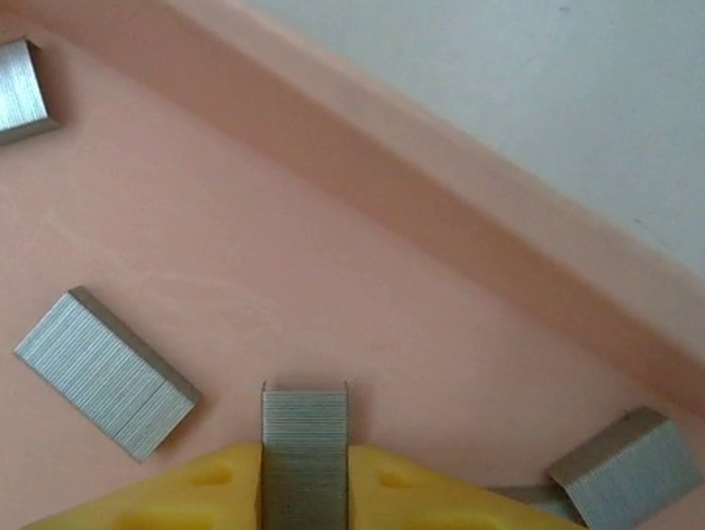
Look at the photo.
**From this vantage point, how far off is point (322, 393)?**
3.5 in

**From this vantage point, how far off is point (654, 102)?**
4.0 in

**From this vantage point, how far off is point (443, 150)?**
2.2 in

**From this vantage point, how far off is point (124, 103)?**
3.6 in

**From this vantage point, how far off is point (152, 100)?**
3.6 in

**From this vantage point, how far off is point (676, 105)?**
4.0 in

